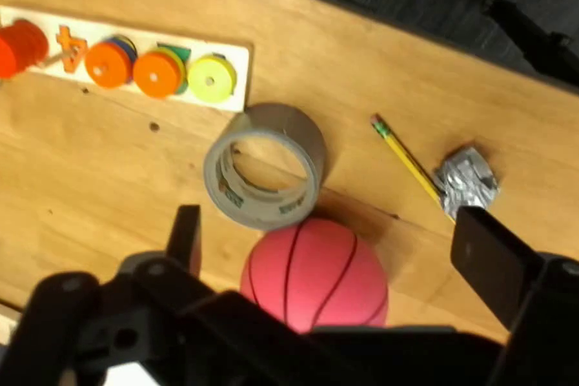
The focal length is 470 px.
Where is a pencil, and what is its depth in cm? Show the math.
Location: (376, 122)
Opposite edges: (372, 116), (441, 200)
Span in pixels = √((441 - 372)² + (200 - 116)²) = 109 px
True span ≈ 8.6 cm
Depth = focal length × true span / span in pixels = 470 × 8.6 / 109 = 37.1 cm
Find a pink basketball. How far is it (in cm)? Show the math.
Location: (313, 278)
Opposite edges: (241, 281), (382, 269)
Span in pixels = √((382 - 241)² + (281 - 269)²) = 142 px
True span ≈ 10.1 cm
Depth = focal length × true span / span in pixels = 470 × 10.1 / 142 = 33.4 cm
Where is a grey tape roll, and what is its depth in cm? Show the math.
Location: (264, 209)
Opposite edges: (246, 225), (284, 105)
Span in pixels = √((284 - 246)² + (225 - 105)²) = 126 px
True span ≈ 9.7 cm
Depth = focal length × true span / span in pixels = 470 × 9.7 / 126 = 36.2 cm
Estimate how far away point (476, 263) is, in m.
0.146
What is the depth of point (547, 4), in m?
1.149
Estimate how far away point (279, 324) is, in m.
0.089
